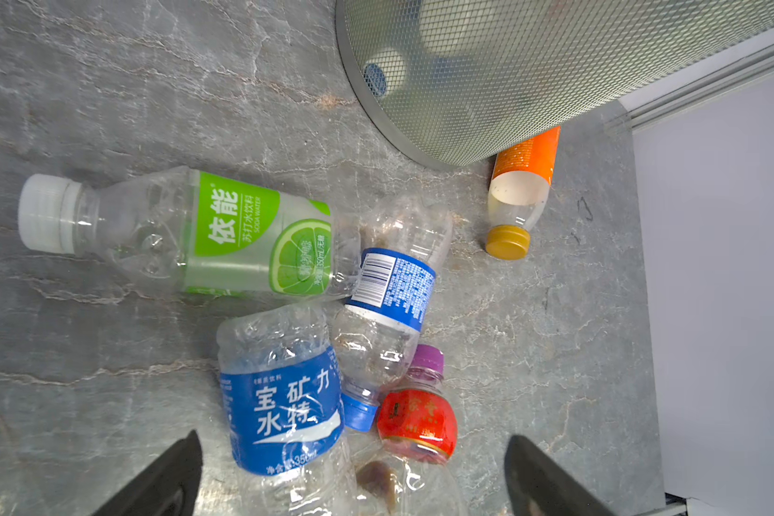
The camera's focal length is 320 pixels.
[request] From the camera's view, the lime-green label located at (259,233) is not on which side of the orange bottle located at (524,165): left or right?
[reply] Right
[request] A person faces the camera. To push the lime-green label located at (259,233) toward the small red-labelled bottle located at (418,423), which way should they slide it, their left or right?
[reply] Left
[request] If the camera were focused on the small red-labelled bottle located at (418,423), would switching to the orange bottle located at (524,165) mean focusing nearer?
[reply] No
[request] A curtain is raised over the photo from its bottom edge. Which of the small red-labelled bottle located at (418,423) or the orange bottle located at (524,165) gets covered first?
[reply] The small red-labelled bottle
